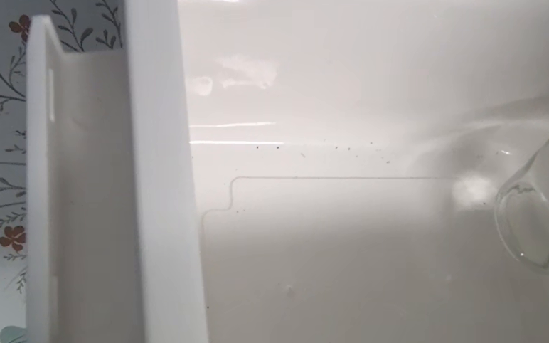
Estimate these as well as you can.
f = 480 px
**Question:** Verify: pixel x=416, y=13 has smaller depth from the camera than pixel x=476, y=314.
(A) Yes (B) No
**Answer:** (A) Yes

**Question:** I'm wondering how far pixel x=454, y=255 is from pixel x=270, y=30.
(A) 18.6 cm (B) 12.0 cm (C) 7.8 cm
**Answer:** (A) 18.6 cm

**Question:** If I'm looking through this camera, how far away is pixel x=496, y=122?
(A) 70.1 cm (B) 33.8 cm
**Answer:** (B) 33.8 cm

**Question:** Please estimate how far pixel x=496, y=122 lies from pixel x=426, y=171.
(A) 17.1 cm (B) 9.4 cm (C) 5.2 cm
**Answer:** (C) 5.2 cm

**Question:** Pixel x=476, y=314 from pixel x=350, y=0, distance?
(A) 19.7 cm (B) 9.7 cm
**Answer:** (A) 19.7 cm

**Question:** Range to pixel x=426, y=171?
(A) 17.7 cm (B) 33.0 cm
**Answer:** (B) 33.0 cm

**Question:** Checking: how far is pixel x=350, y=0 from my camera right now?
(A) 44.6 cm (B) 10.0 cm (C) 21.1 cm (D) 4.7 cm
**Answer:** (C) 21.1 cm

